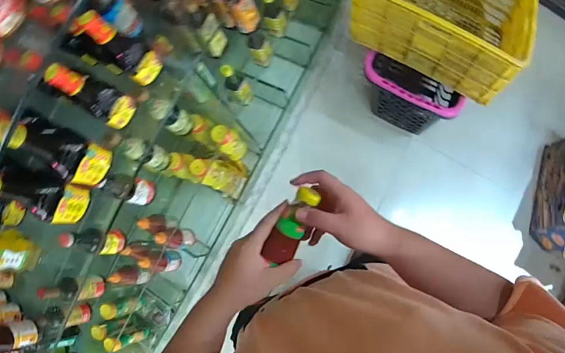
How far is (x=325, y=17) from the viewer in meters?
1.481

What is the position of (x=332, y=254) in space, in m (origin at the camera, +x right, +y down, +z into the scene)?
(0.233, 0.351, 1.605)

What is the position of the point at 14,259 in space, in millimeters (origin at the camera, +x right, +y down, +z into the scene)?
(-533, 174, 564)

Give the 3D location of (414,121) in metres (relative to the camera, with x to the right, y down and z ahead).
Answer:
(0.570, -0.229, 1.444)

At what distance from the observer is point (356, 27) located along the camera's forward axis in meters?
1.079

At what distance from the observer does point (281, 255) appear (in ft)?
1.597

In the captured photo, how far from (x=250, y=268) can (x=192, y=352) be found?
145 millimetres

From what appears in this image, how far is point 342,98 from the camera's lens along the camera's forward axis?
1729mm

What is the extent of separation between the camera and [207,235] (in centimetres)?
130.8

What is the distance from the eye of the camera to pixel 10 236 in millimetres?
600

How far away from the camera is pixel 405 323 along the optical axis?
289mm

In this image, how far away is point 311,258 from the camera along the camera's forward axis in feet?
5.426

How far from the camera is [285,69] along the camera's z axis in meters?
1.623
